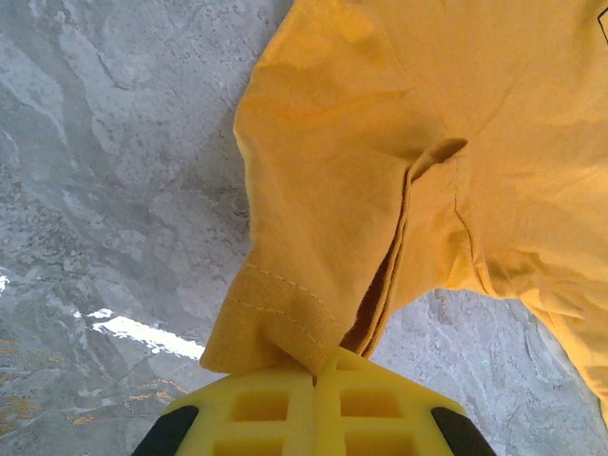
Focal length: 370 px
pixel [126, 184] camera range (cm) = 13.1
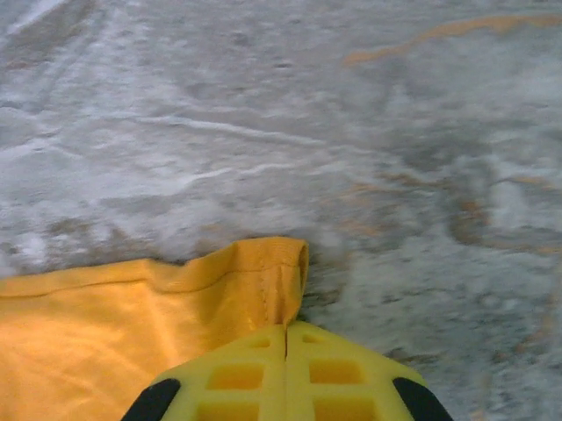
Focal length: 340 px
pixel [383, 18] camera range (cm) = 8.3
